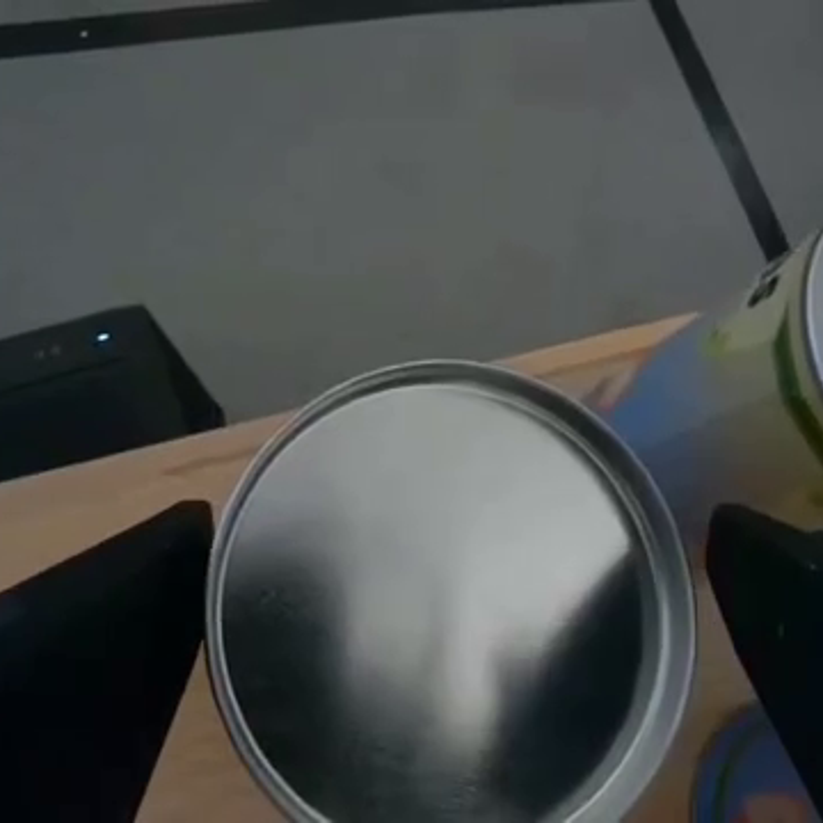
Distance, please: fingertips to the silver-topped can at (451, 588). (in inches)
Answer:
0.3 inches.
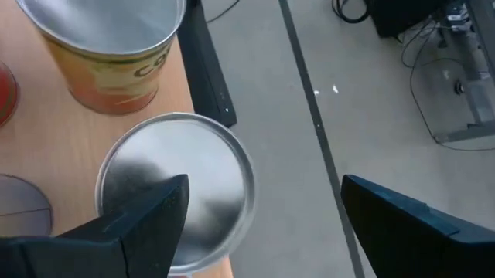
Distance, please: fingertips to the orange corn can at (109, 46).
A) 5.2 inches
B) 3.6 inches
C) 7.4 inches
D) 10.6 inches
Answer:
B
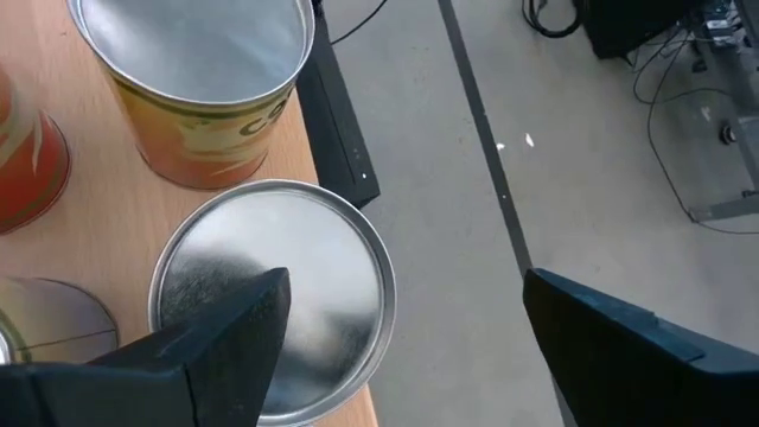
Distance, please: fingertips to the silver-topped can at (325, 285).
A) 0.6 inches
B) 1.2 inches
Answer:
B
